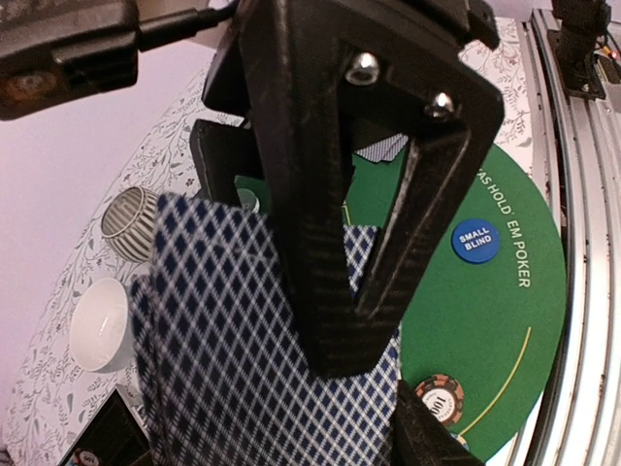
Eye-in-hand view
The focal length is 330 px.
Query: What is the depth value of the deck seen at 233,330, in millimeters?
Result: 52
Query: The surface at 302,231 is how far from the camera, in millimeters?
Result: 58
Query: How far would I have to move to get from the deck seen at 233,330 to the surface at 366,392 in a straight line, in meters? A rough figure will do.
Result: 0.04
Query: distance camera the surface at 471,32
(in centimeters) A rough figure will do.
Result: 7
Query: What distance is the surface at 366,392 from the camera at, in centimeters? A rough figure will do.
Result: 7
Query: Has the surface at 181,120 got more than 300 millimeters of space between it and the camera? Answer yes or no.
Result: Yes
